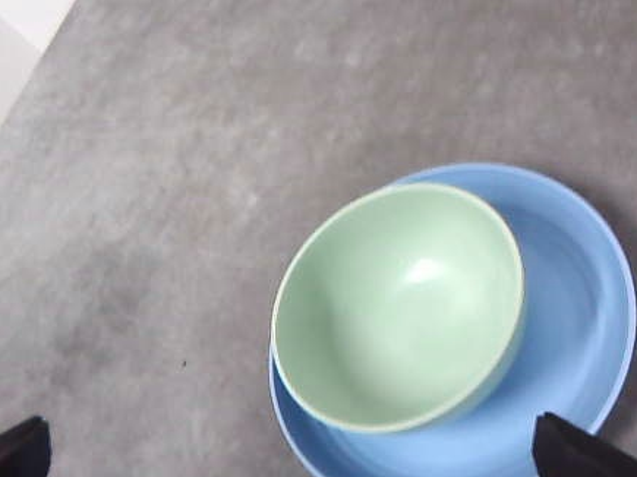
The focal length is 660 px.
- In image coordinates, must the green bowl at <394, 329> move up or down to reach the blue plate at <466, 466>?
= down
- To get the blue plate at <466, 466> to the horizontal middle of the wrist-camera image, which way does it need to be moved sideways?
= left
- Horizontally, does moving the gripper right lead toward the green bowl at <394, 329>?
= yes
